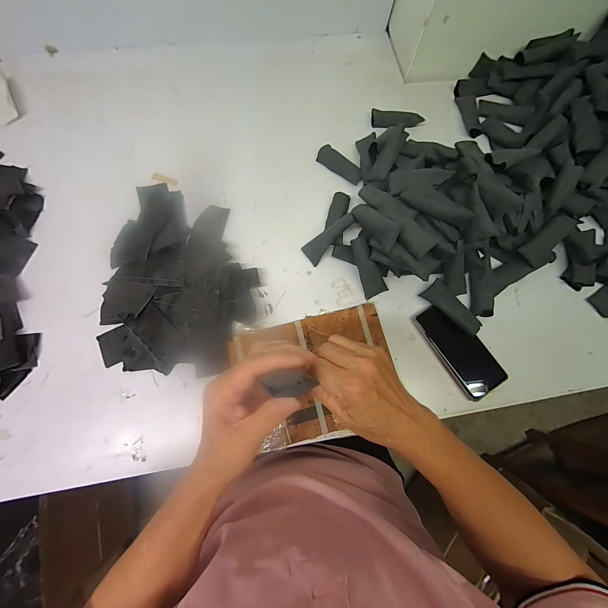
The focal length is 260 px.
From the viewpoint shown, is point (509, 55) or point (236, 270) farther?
point (509, 55)

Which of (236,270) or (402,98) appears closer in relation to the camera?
(236,270)

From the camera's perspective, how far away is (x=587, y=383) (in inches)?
19.13

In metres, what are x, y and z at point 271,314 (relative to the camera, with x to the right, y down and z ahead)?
(-0.056, 0.018, 0.445)

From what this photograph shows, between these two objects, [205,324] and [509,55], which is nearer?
[205,324]

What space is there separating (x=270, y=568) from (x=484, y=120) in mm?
806

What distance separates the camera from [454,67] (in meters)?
0.589

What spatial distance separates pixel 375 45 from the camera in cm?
62.1

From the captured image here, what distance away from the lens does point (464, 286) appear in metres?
0.455

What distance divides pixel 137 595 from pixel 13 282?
49.8 cm

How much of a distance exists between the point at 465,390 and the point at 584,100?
22.81 inches

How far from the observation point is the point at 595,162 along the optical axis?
0.478 metres

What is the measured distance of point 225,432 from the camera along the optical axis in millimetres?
194

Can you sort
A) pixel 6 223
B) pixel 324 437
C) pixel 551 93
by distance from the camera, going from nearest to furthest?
pixel 324 437 < pixel 6 223 < pixel 551 93

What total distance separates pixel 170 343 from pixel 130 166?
0.365m

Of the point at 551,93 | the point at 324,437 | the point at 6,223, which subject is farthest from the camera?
the point at 551,93

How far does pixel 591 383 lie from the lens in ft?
1.572

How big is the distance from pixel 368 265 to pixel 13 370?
577mm

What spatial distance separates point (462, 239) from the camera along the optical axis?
412 mm

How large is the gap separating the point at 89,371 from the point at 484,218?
0.643 meters

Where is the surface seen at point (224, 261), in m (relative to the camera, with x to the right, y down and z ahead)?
(-0.134, -0.072, 0.438)

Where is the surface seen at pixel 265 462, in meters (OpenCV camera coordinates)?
(-0.057, 0.238, 0.388)

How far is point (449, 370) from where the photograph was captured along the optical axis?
428mm
